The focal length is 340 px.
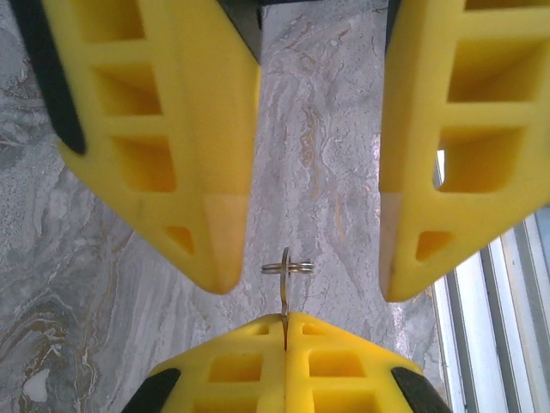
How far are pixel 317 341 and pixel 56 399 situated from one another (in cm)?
25.7

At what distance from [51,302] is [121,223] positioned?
0.08 metres

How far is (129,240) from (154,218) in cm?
22.2

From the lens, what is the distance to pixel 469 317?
0.814ft

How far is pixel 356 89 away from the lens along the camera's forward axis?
0.29 metres

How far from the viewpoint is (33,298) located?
251 millimetres

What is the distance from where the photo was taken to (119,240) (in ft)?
0.85

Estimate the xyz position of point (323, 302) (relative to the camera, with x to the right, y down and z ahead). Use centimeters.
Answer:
(3.3, 7.1, 25.0)

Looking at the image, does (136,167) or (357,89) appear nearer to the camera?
(136,167)

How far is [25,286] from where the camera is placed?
0.830 ft

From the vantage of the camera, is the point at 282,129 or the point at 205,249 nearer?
the point at 205,249

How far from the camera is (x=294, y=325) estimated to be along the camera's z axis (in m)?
0.08

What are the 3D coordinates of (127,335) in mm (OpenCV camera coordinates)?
(-111, 94, 246)

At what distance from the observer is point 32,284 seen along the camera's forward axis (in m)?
0.25

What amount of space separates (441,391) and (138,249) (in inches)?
9.65

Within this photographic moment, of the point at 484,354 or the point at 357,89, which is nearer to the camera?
the point at 484,354

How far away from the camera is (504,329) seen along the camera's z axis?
0.25 metres
